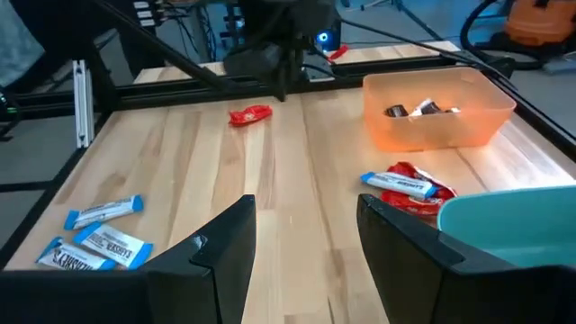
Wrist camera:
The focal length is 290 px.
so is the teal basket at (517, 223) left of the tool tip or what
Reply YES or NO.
NO
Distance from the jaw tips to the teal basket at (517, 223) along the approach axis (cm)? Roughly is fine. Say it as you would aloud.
fifteen centimetres
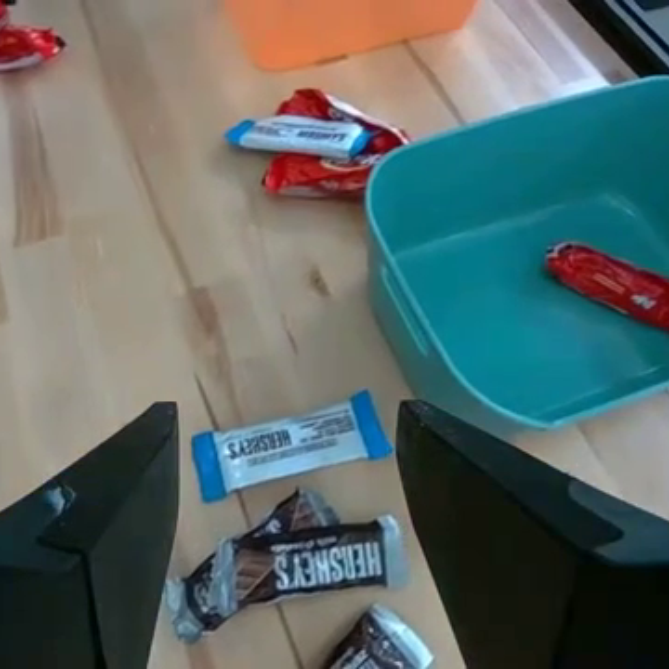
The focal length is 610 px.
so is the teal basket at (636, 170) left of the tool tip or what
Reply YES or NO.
NO
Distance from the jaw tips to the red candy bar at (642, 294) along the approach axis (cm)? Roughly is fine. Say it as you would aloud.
twenty-one centimetres
